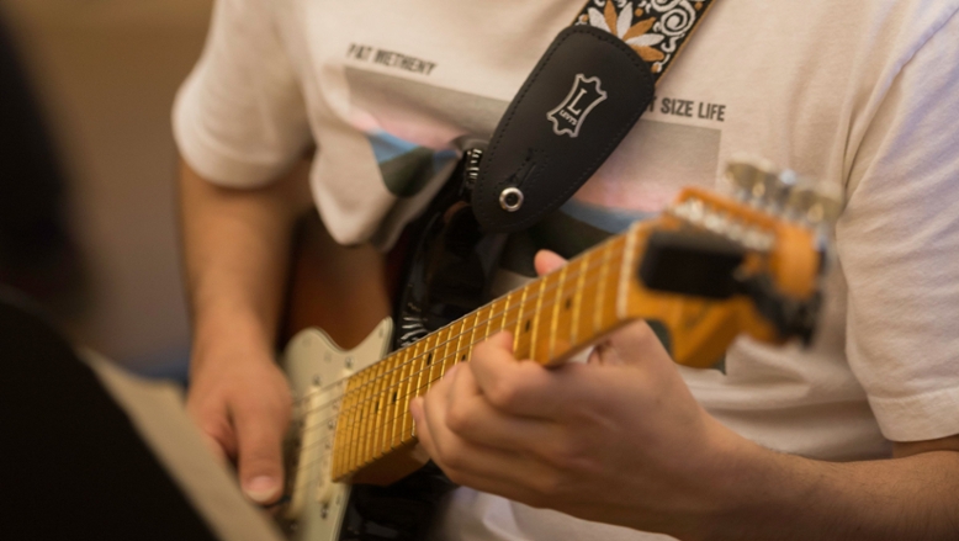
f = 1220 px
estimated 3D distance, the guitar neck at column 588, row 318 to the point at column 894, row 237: 21.3 cm
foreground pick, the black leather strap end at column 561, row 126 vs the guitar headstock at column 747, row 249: The guitar headstock
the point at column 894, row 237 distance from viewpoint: 70.3 cm
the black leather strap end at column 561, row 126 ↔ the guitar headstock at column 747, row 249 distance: 27.9 cm
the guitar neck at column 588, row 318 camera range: 60.5 cm
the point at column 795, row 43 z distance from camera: 73.8 cm
